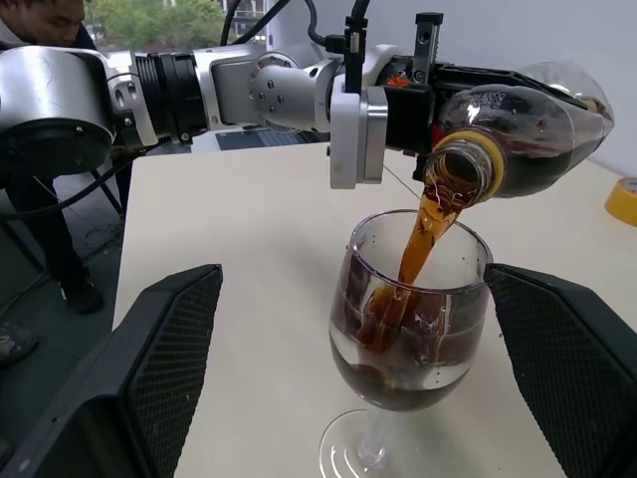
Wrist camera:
(1) What's farther from the viewpoint: pixel column 63, row 115 or pixel column 349, row 145?
Solution: pixel column 63, row 115
(2) So how far away from us is pixel column 250, row 47 in this picture? Measure in cm. No need to be exact.
Solution: 28cm
(3) Who's closer to the camera, pixel column 276, row 323 or the drink at column 397, row 339?
Solution: the drink at column 397, row 339
(4) Is pixel column 429, row 378 further away from the camera than pixel column 210, row 311? Answer yes or no.
Solution: yes
(5) Pixel column 210, row 311 is how far from pixel column 250, row 47? Measure in cm. No need to be exact.
Solution: 24cm
(6) Report the depth value at pixel column 576, row 152. Measure in cm. No need to be exact.
Solution: 17cm
